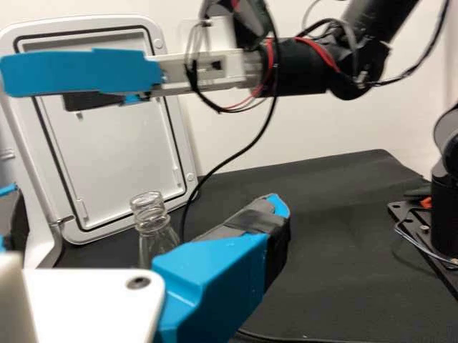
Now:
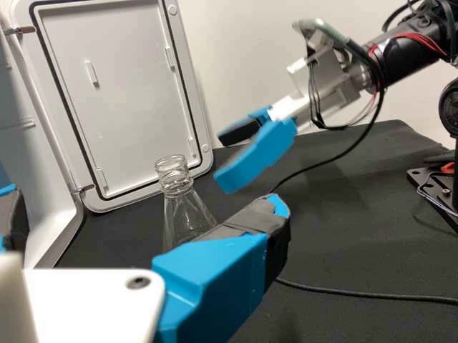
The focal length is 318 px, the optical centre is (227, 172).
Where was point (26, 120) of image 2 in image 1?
[5, 152]
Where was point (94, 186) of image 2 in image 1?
[73, 217]
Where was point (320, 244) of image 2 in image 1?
[300, 282]
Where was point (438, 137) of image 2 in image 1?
[420, 169]
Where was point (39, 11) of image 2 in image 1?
[23, 45]
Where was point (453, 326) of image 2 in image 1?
out of view
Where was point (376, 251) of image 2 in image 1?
[354, 291]
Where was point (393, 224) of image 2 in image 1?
[373, 262]
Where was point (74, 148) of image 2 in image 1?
[54, 179]
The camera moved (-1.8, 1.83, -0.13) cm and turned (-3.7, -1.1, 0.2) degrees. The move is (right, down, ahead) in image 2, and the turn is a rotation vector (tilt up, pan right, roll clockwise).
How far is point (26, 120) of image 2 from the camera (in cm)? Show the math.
Match in image 1: (5, 152)
Lens distortion: too large to triangulate
Depth: about 49.4 cm
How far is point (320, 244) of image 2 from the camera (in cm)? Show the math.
Match in image 1: (300, 282)
Lens distortion: small
Corrected for the turn = (300, 282) rotated by (3.7, 1.1, -0.2) degrees = (305, 260)
Parallax in y = 260 - 244 = 16 px
Pixels from centre = 260 - 172 = 88 px
Depth = (focal length * move down - pixels from centre * move ahead) / parallax = (318 * 1.83 - 88 * (-0.13)) / 16 = (581.94 - (-11.44)) / 16 = 593.38 / 16 = 37.1 cm
